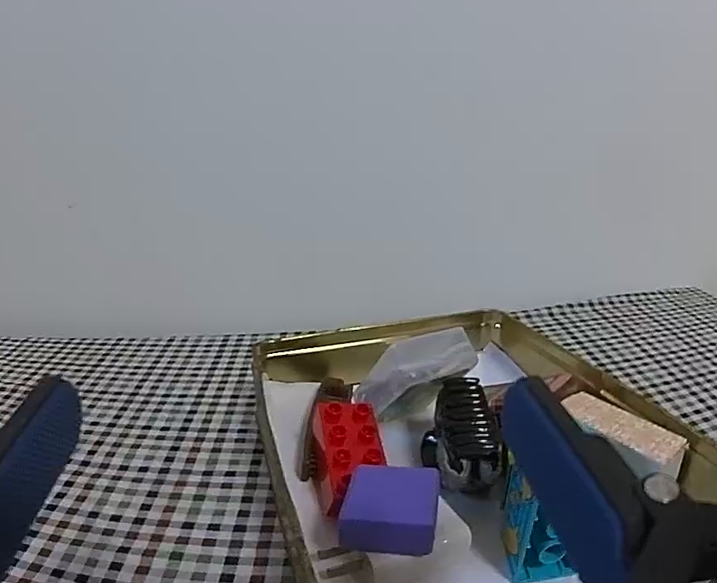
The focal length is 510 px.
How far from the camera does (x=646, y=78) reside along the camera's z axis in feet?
1.58

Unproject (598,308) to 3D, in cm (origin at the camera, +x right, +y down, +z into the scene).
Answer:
(27.3, 2.6, 53.6)

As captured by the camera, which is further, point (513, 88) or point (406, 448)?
point (513, 88)

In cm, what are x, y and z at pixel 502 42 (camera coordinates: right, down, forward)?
(15.5, -24.7, 46.4)

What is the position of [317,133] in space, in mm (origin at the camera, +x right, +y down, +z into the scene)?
(-38, -153, 480)

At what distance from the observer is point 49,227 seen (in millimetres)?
484

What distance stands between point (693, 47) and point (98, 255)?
73.9cm

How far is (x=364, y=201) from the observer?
502mm

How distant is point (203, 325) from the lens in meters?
0.53

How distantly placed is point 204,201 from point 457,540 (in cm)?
39.4

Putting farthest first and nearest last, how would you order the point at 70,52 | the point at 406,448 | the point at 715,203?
the point at 715,203, the point at 70,52, the point at 406,448

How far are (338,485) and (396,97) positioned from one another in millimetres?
365

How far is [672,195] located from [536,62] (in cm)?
23.8

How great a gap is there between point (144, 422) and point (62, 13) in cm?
42.9

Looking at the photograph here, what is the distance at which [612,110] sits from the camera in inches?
19.36

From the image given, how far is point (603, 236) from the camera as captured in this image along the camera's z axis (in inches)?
21.15

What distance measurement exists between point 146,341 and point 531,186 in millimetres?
439

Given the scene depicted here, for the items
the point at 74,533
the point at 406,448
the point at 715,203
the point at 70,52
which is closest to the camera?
the point at 74,533

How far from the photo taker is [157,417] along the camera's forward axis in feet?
1.20

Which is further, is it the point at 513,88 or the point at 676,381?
the point at 513,88

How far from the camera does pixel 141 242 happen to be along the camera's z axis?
1.628 feet

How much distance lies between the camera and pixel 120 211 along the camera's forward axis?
19.10 inches
